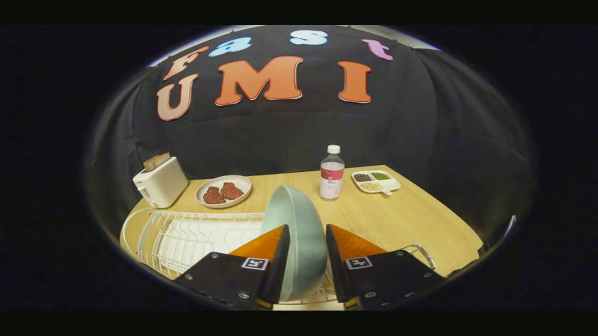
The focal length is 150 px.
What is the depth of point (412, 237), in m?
0.253
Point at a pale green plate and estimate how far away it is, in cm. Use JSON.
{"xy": [299, 233], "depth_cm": 11.1}
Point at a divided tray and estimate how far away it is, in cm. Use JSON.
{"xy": [376, 181], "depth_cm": 48.1}
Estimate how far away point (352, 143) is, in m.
0.601
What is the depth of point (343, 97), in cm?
50.6
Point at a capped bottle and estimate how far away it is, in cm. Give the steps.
Pixel: (331, 173)
Edge pixels: (320, 171), (343, 172)
Apparent size = √((343 - 320)² + (172 - 171)²) = 23 px
Physical size ≈ 5.7 cm
Depth = focal length × physical size / apparent size = 150 × 5.7 / 23 = 37.2 cm
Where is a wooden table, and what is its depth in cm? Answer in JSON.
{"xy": [411, 219], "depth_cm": 31.1}
